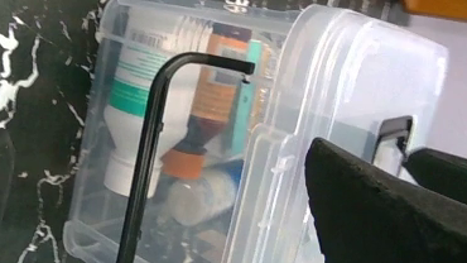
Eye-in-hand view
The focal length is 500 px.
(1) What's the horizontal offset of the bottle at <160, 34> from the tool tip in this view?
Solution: The left/right gap between the gripper fingers and the bottle at <160, 34> measures 1 millimetre to the right.
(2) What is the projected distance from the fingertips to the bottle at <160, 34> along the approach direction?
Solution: Along the gripper's pointing direction, the bottle at <160, 34> lies ahead of the fingertips by 89 millimetres.
